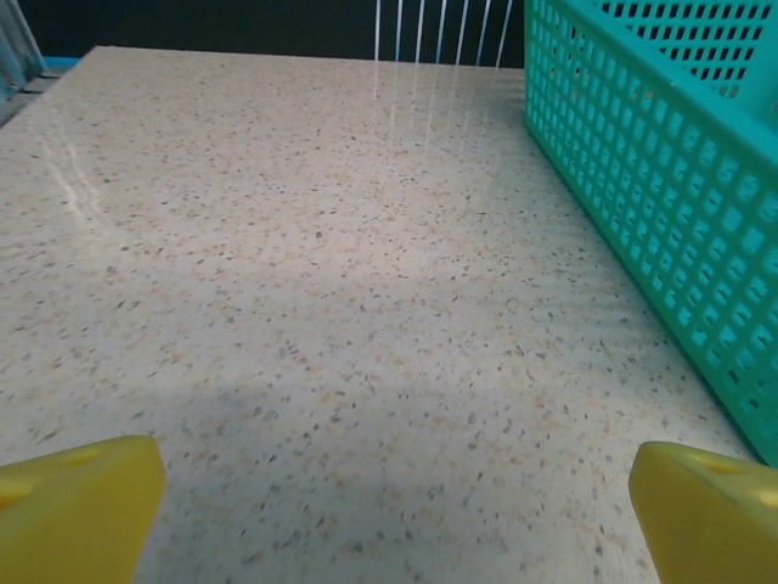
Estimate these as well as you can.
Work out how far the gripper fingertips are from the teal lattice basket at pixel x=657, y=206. Roughly 17.3 centimeters
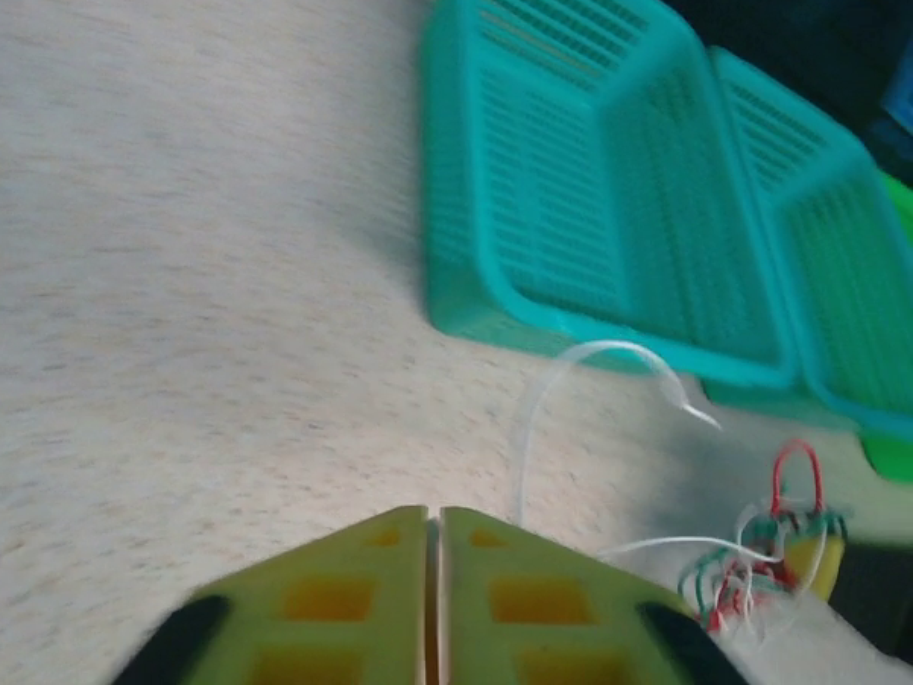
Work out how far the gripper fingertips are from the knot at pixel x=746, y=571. Roughly 32.1 centimeters
